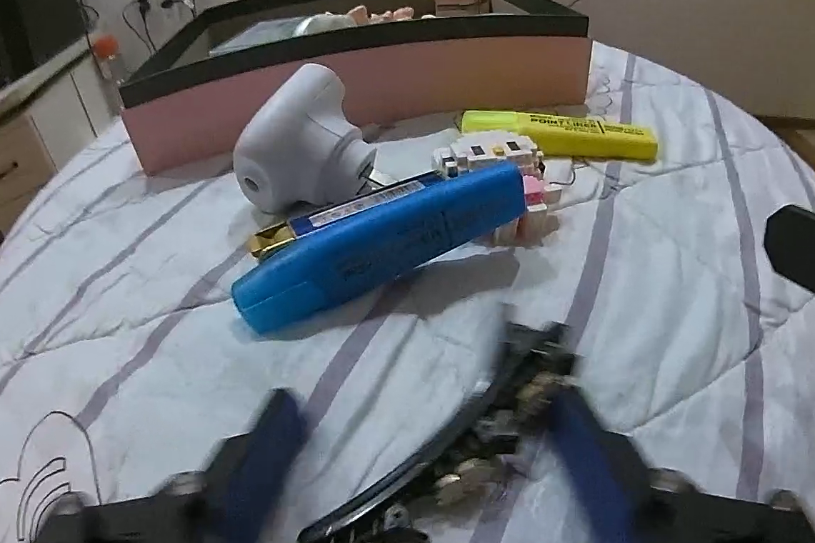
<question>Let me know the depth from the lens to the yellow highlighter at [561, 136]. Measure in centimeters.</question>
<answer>19.8</answer>
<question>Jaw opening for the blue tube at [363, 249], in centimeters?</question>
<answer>2.4</answer>
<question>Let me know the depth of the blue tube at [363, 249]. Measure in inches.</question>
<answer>5.2</answer>
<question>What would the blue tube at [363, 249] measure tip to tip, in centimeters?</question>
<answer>10.1</answer>
